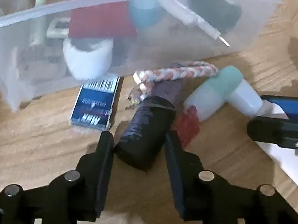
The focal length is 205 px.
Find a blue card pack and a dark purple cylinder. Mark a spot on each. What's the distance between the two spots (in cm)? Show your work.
Blue card pack: pixel (95, 105), depth ≈ 14.6 cm
Dark purple cylinder: pixel (145, 137), depth ≈ 11.9 cm
Difference across the image ≈ 3.9 cm
Depth difference = 14.6 − 11.9 = 2.7 cm
Total distance = √(difference across the image² + depth difference²) = √(3.9² + 2.7²) = 4.7 cm
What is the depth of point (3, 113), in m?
0.137
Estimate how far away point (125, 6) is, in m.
0.111
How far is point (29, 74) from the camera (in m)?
0.122
